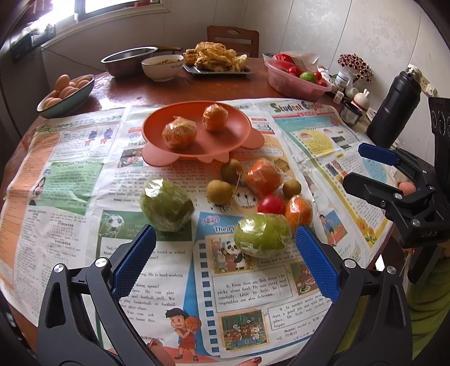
Query: Can I get the width of the small yellow fruit at (219, 192) (centimetres)? No need to be exact.
Result: Roughly 3 cm
Query: What's farther from the viewpoint: the plastic-wrapped green fruit at (166, 205) or the plate at (210, 146)?
Result: The plate
Query: How far is the small yellow fruit at (219, 192) from where the picture was taken (centimetres)? No need to be exact.
Result: Roughly 18 cm
